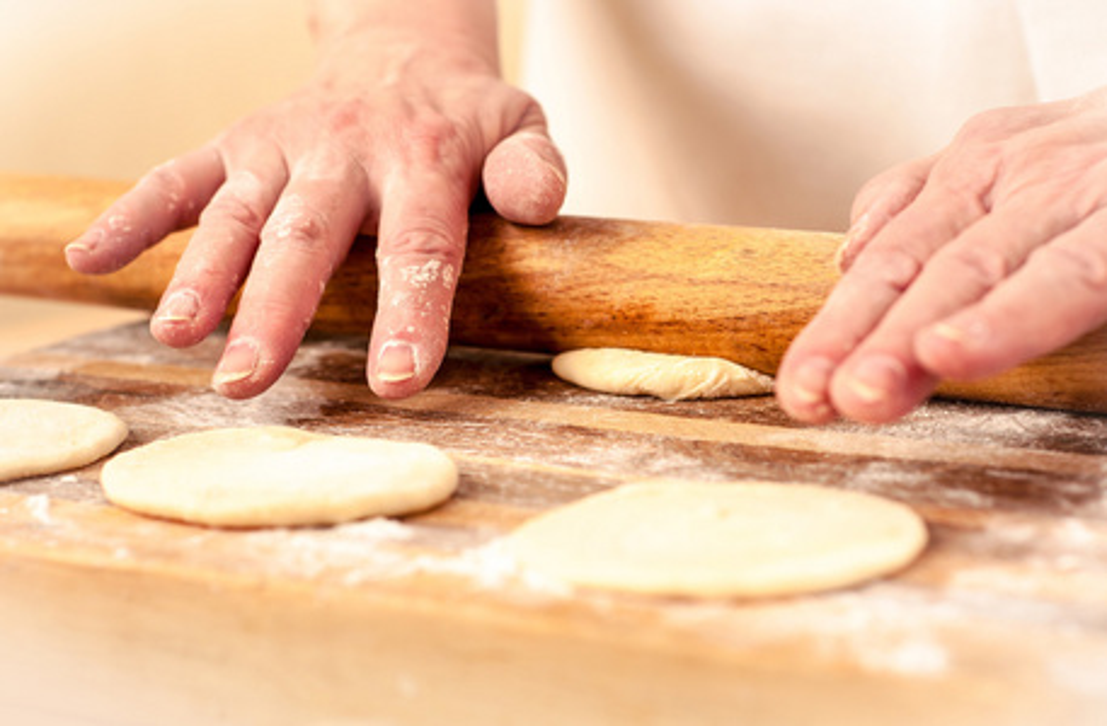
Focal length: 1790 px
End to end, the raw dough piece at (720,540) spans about 4 inches.
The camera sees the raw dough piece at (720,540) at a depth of 18 inches.
